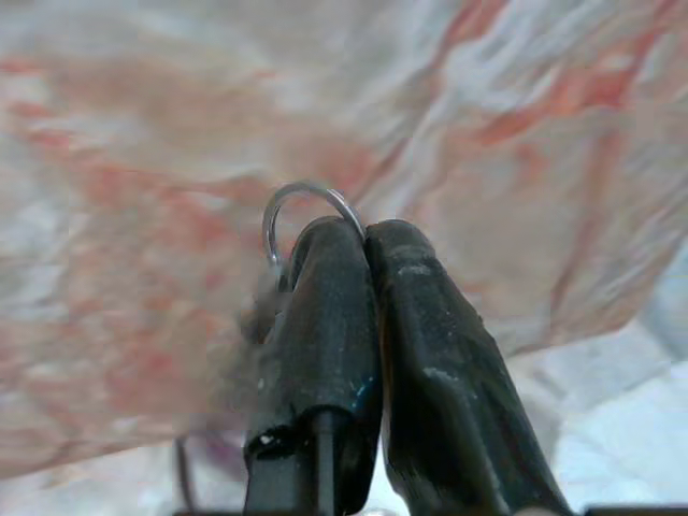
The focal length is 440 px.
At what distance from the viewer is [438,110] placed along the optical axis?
296mm

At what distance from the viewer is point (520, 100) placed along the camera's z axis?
0.305m

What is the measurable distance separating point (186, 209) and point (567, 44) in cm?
27.7

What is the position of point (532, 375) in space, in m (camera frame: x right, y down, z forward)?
(0.377, 0.247, 0.856)

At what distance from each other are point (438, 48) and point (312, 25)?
79mm

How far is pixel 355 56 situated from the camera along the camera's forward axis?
258mm

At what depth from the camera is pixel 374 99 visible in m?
0.279

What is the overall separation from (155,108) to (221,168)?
0.054 meters

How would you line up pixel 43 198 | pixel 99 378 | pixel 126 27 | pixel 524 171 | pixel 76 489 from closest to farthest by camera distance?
pixel 126 27 → pixel 43 198 → pixel 524 171 → pixel 99 378 → pixel 76 489

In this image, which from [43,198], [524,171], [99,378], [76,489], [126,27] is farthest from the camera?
[76,489]

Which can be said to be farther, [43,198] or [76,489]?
[76,489]

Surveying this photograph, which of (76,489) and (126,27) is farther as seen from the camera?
(76,489)

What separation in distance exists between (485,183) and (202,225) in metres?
0.222

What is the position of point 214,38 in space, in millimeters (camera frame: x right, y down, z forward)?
(-69, -115, 236)

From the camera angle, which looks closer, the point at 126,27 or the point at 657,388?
the point at 126,27

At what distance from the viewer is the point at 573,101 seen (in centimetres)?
31.5

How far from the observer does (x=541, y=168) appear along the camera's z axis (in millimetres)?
354

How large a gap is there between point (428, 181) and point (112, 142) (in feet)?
0.714

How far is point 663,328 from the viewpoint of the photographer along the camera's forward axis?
0.898m

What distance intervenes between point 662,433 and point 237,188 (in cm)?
91.0

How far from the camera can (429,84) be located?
0.281 meters

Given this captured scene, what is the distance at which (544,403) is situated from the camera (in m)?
0.827

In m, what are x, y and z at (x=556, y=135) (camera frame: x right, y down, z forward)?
(0.165, -0.088, 0.333)
